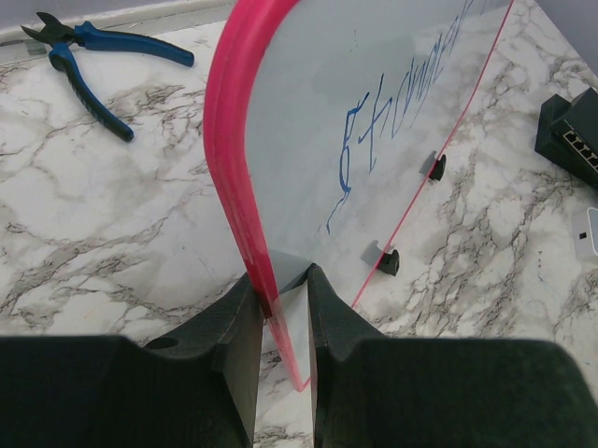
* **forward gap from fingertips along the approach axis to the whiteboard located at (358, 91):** 0.019 metres
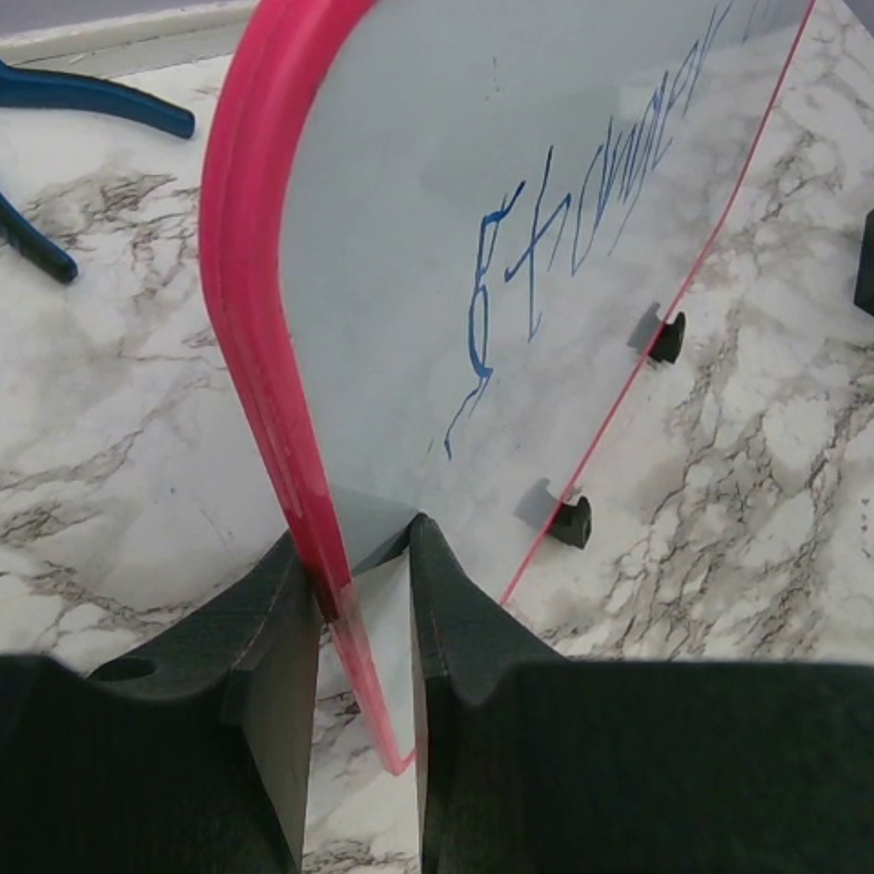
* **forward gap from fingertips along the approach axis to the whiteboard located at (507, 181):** 0.017 metres
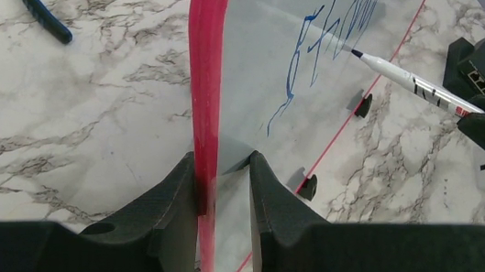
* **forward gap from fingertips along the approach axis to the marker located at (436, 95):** 0.057 metres
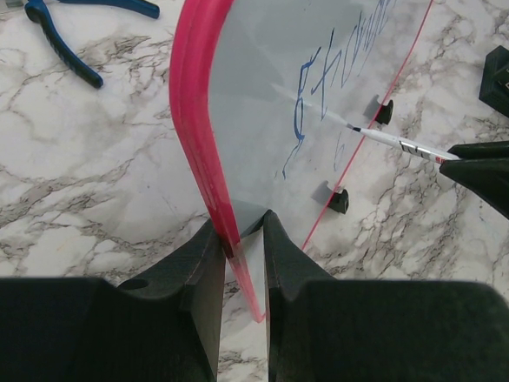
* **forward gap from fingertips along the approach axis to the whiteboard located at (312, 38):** 0.018 metres
